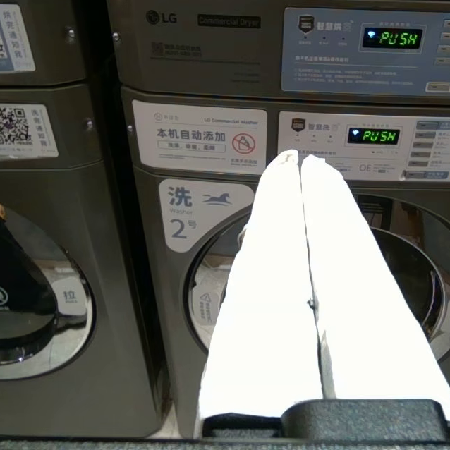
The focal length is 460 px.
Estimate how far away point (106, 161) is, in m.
0.743
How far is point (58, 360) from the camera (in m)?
0.994
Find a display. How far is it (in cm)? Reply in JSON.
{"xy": [380, 38], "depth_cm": 56.0}
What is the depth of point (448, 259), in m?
0.788
